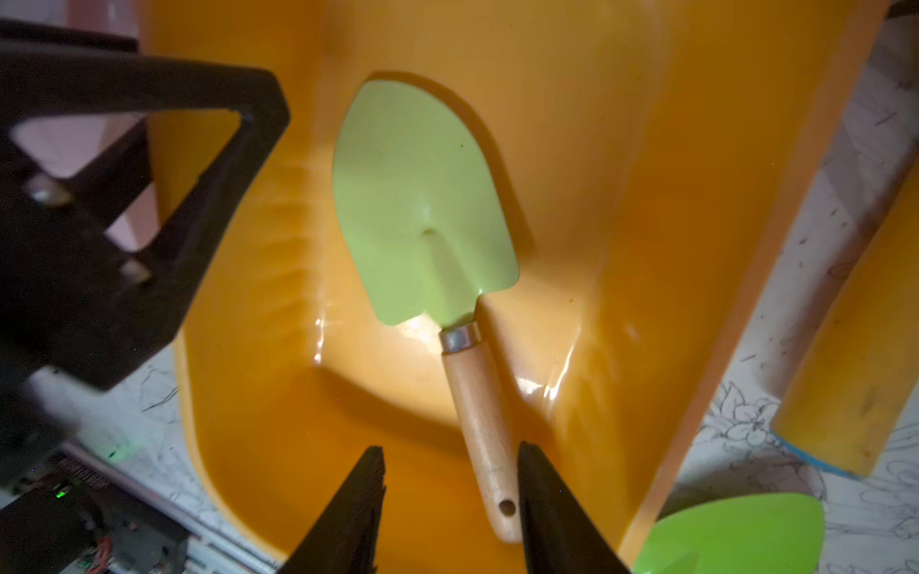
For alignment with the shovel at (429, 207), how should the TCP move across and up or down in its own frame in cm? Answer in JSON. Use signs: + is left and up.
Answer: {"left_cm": 1.1, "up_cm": 5.3}
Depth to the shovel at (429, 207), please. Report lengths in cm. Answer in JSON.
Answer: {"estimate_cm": 13.8}
